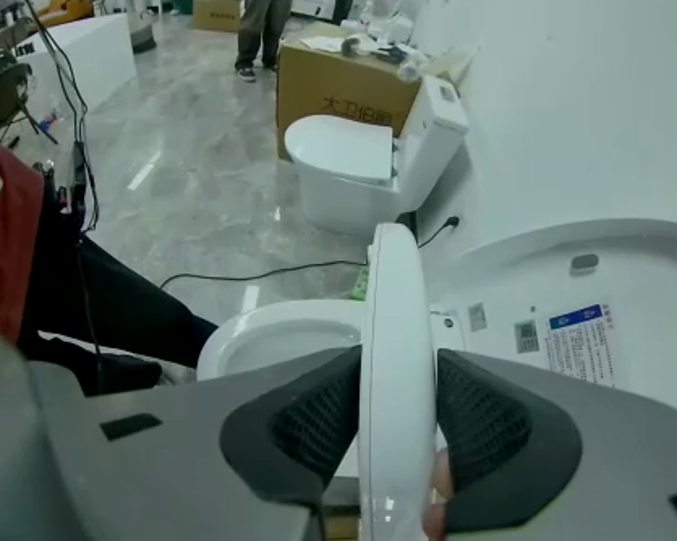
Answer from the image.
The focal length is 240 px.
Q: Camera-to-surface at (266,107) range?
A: Approximately 62.6 in
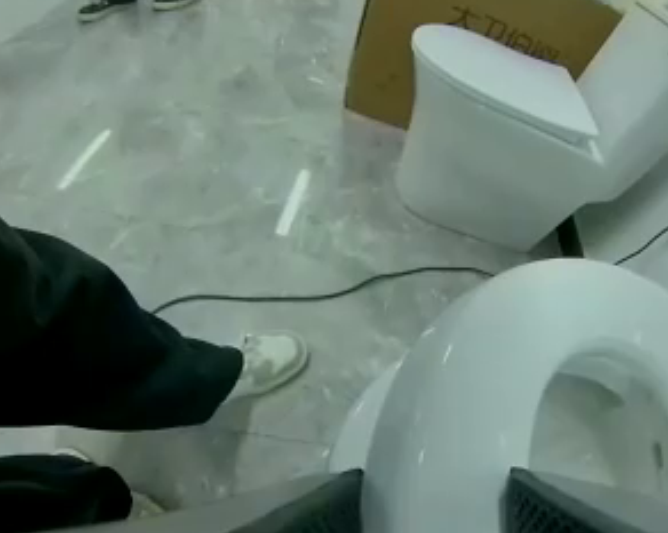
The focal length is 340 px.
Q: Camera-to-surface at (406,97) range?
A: Approximately 42.8 in
